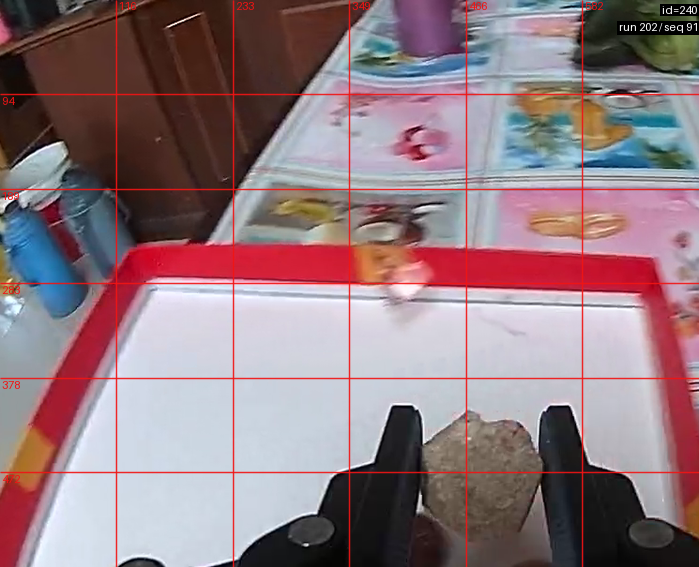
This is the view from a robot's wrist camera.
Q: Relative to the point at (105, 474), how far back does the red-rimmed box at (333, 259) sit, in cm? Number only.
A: 4.0
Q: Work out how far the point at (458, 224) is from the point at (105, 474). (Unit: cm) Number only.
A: 22.2
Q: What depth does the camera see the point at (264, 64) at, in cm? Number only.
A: 143.3
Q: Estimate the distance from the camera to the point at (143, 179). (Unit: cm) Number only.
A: 158.0
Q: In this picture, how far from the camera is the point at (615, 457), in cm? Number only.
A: 19.0
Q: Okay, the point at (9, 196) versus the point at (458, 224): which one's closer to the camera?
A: point at (458, 224)
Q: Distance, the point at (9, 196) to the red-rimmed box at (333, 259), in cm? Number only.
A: 176.0
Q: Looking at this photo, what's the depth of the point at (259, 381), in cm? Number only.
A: 25.1
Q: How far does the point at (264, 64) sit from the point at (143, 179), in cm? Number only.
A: 48.0
